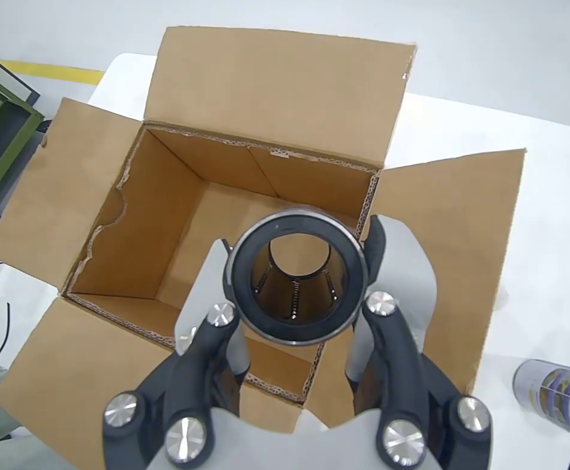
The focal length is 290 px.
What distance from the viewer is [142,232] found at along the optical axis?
41.5cm

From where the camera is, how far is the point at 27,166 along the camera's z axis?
1.217ft

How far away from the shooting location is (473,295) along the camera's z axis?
16.9cm

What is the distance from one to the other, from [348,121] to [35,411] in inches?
16.51

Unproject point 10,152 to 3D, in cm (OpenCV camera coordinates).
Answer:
(-142.7, -42.7, 149.4)

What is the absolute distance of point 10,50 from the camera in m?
2.092

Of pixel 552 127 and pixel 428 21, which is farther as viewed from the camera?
pixel 428 21

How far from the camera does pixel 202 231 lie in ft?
1.591

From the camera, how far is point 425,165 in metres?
0.233

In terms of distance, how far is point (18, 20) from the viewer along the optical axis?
2231 mm

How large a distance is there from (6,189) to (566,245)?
7.499 ft

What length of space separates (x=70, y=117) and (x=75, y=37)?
2.218 meters

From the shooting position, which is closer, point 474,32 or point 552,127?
point 552,127

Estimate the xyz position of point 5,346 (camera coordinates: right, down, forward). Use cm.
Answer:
(-129.9, 51.6, 130.3)

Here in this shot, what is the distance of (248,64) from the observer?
0.322m

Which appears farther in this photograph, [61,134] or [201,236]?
[201,236]

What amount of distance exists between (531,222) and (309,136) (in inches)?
13.04
